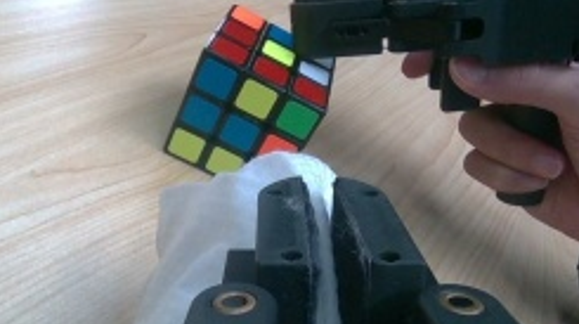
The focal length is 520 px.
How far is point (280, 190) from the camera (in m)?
0.11
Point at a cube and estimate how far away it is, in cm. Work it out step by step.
Position in the image: (254, 105)
Edge pixels: (194, 74), (312, 133)
Apparent size = sqrt((312 - 194)^2 + (133 - 74)^2) = 132 px
Physical size: about 5.6 cm
Depth = focal length * physical size / apparent size = 520 * 5.6 / 132 = 22.1 cm
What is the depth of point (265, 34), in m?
0.23
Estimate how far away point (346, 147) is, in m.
0.31
